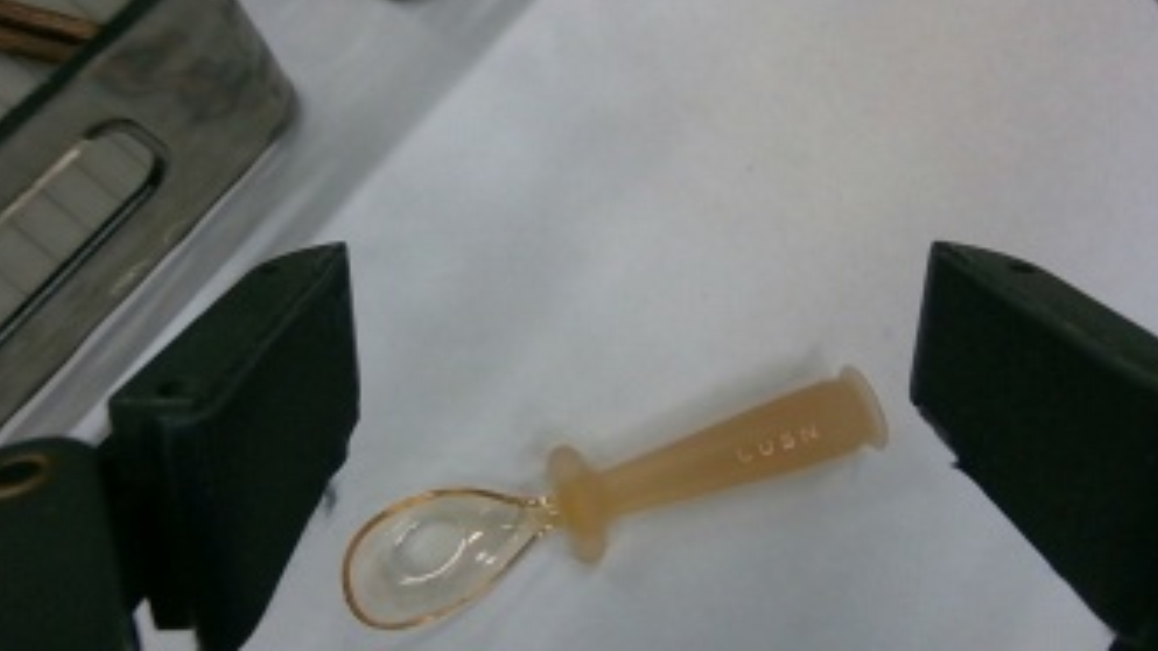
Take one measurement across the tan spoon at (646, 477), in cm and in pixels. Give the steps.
Actual size ~ 13.7 cm
Edge pixels: (343, 586), (873, 397)
Size in the image = sqrt((873 - 343)**2 + (586 - 397)**2) = 563 px
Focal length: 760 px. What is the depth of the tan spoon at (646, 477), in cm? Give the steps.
Depth = focal length * actual size / size in the image = 760 * 13.7 / 563 = 18.5 cm
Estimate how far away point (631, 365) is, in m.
0.19
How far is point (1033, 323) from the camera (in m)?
0.08
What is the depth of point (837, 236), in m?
0.20
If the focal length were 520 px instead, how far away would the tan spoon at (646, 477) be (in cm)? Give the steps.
Depth = focal length * actual size / size in the image = 520 * 13.7 / 563 = 12.7 cm
